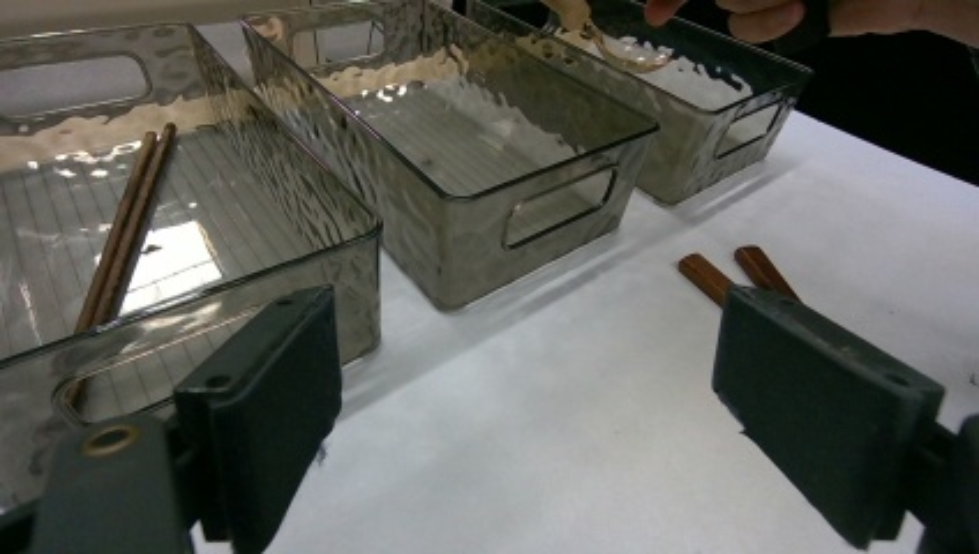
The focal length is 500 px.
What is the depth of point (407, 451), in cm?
21.5
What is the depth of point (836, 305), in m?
0.311
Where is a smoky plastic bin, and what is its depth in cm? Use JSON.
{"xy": [488, 151], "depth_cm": 39.7}
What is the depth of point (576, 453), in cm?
22.1
